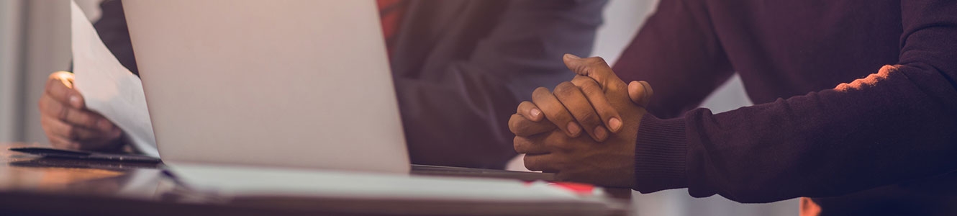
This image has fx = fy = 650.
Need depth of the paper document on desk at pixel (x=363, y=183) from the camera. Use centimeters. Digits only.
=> 51
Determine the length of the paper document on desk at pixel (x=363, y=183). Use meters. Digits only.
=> 0.33
